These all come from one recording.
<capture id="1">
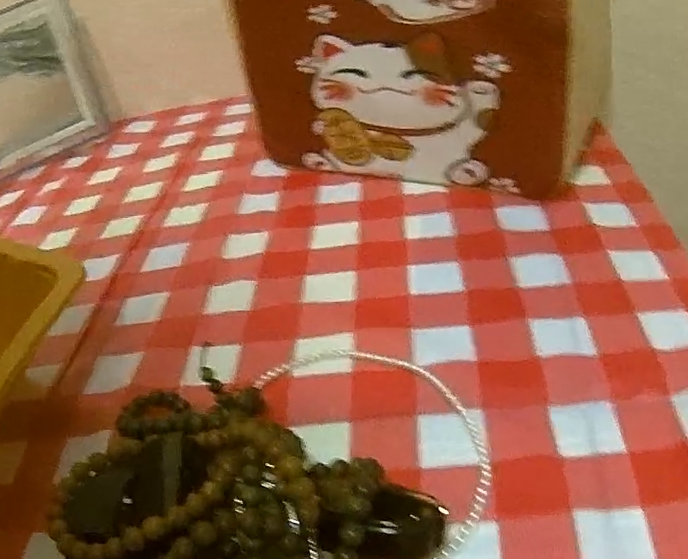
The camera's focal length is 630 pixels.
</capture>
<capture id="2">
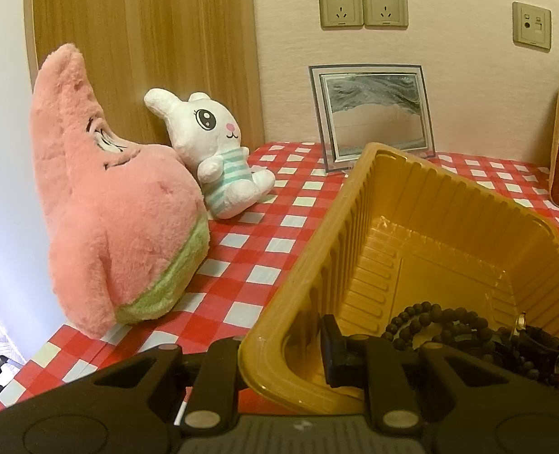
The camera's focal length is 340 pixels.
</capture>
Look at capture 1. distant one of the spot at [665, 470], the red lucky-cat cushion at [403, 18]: the red lucky-cat cushion at [403, 18]
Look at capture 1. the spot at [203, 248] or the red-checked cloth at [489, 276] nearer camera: the red-checked cloth at [489, 276]
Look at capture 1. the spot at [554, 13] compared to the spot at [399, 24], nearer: the spot at [554, 13]
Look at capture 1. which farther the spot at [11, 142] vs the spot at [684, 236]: the spot at [684, 236]
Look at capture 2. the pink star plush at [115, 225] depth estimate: 220 millimeters
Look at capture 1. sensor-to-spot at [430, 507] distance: 201 millimeters
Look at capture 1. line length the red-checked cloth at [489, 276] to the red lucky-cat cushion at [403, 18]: 171 millimeters
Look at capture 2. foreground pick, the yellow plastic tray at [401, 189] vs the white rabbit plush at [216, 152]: the yellow plastic tray
